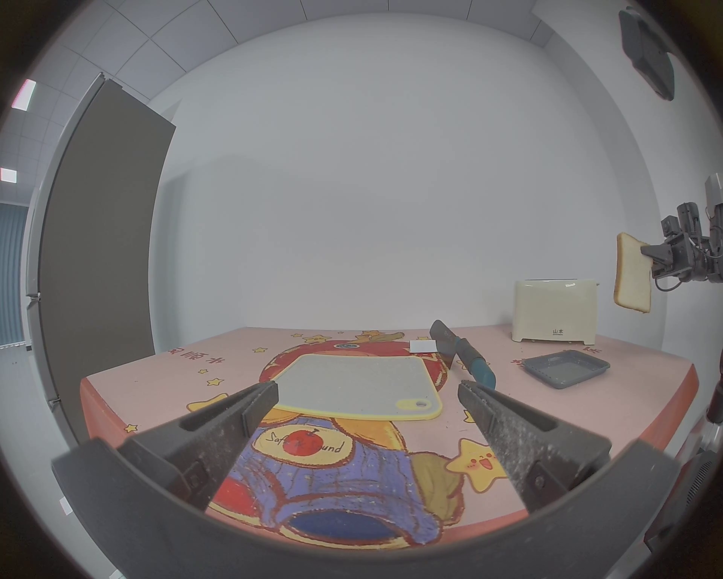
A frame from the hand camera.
(1) How far do you reckon the surface at <517, 333> is from the surface at <304, 149> (centimeters)?
Solution: 94.8 centimetres
(2) From this vantage point, how far off is the surface at <510, 172> (centimeters)?
Solution: 59.6 centimetres
(3) How far from the camera would you say the surface at <511, 378> is (centimeters)?
Solution: 25.5 centimetres
(4) Judging by depth only, is the surface at <517, 333> nearer to the viewer than the surface at <276, 236>?
Solution: yes
(5) how far is it the surface at <526, 245> to the surface at <511, 378>
Give it in centimeters.
Solution: 60.3 centimetres
(6) The surface at <522, 262> to the surface at <276, 236>, how far (centimeters)?
Solution: 92.0 centimetres
(7) What's the distance to the surface at <526, 245> from the camera position (centimeters)?
Solution: 60.1 centimetres
(8) Report the depth value at the surface at <522, 262>. Give it in centimeters.
Solution: 60.5 centimetres
